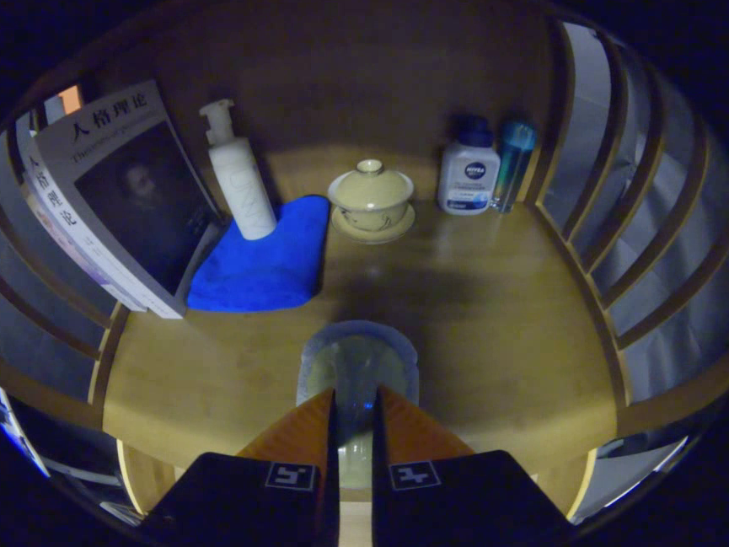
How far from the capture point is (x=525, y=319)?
8.13 inches

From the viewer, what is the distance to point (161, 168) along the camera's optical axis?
200 mm

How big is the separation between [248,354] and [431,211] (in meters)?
0.263

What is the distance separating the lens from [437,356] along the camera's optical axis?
19.5 cm

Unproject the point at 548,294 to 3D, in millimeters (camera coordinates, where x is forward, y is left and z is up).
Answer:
(220, -180, -22)

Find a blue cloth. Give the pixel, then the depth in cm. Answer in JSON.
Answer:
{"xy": [263, 262], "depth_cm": 24.8}

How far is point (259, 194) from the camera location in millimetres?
266

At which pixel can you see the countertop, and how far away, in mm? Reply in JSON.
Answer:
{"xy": [486, 313], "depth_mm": 216}

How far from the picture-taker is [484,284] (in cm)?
23.6

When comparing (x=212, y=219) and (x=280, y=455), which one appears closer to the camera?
(x=280, y=455)

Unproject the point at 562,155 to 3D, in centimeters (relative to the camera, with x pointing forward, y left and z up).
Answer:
(21.1, -22.2, 15.4)

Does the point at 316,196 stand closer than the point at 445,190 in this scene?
No

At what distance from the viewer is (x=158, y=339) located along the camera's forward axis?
0.710ft

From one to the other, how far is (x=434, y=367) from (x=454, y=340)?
0.103 ft

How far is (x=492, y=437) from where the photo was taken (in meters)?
0.144

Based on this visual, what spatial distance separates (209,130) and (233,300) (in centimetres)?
20.0

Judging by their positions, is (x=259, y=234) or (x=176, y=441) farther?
(x=259, y=234)

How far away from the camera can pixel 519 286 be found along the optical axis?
0.756 feet

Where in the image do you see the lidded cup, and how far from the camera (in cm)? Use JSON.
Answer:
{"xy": [371, 196], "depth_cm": 23.2}

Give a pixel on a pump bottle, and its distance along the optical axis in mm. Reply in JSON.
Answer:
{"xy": [239, 174], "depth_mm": 235}

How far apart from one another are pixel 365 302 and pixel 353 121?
20.6 centimetres
